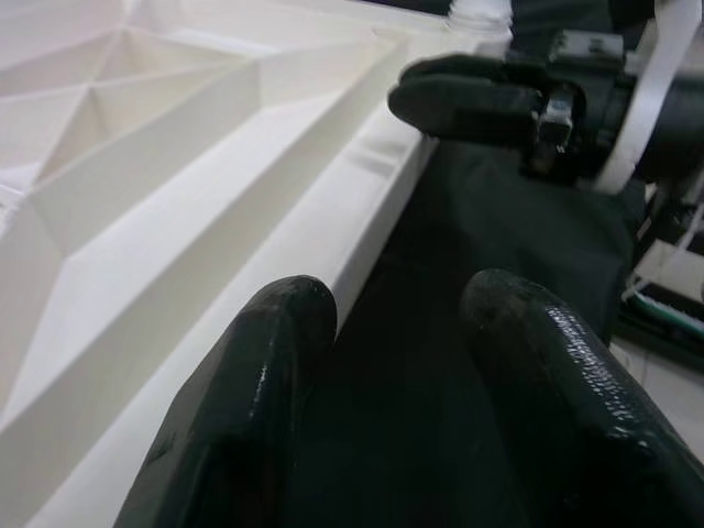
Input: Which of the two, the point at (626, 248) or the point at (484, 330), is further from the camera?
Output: The point at (626, 248) lies farther out.
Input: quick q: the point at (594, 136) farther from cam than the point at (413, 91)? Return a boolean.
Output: False
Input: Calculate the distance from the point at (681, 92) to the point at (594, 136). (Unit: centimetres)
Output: roughly 3.1 cm
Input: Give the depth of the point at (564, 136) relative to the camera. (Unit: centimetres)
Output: Roughly 17.6 cm.
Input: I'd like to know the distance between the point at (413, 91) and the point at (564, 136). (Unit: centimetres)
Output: roughly 7.0 cm
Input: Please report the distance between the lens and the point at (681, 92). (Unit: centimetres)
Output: That's 16.4 cm.
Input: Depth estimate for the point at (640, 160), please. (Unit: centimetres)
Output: I'd say 17.8 cm.
